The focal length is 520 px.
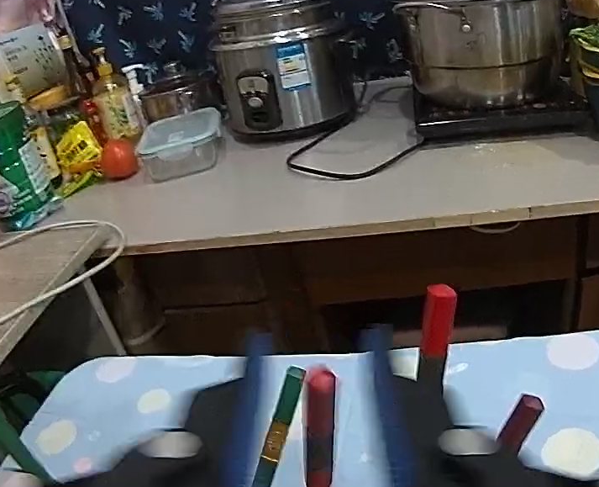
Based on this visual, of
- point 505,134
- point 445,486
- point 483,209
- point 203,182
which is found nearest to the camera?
point 445,486

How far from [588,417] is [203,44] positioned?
1.12 metres

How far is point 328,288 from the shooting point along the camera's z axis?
0.80m

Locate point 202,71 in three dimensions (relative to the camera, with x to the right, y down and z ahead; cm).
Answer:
(-21.8, -37.8, 109.9)

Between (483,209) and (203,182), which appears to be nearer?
(483,209)

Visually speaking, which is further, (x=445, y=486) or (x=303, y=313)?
(x=303, y=313)

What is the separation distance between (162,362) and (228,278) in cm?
32.9

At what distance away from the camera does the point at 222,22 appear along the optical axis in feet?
2.77

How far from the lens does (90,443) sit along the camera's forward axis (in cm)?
43.4

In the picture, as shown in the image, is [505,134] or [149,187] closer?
[505,134]

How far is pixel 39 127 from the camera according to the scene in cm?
90.6

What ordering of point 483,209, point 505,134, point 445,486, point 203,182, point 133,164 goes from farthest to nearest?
point 133,164, point 203,182, point 505,134, point 483,209, point 445,486

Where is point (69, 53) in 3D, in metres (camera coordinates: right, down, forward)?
(-0.515, -0.415, 1.023)

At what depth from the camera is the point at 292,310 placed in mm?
858

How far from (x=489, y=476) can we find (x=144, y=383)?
480mm

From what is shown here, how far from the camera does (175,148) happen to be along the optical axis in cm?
83.7

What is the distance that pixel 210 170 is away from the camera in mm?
876

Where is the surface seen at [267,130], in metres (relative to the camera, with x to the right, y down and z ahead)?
(-0.056, -0.195, 0.893)

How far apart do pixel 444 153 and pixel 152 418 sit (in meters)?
0.54

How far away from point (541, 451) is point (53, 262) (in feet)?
1.96

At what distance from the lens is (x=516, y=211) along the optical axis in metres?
0.57

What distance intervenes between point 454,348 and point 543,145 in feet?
1.37

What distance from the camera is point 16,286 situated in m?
0.60
